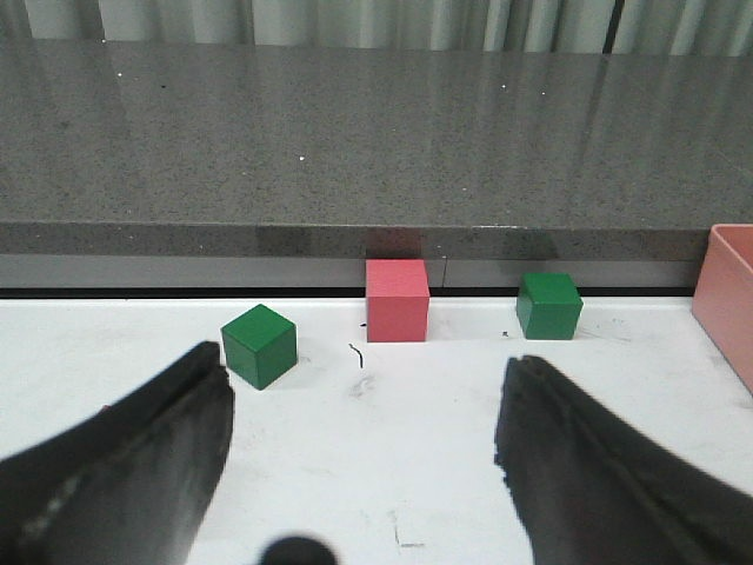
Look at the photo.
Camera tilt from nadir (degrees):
52
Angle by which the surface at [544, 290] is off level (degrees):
2
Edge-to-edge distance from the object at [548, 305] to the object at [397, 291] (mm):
98
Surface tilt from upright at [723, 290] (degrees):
3
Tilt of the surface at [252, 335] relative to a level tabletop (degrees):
1
